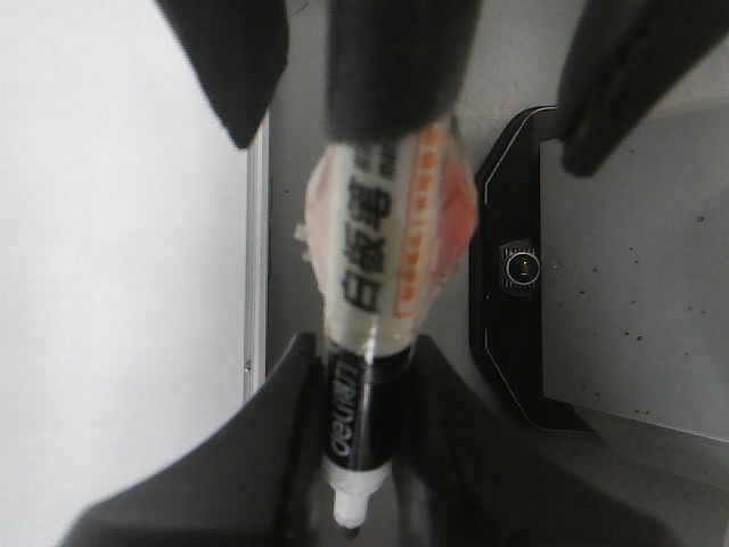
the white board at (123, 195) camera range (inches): 12.1
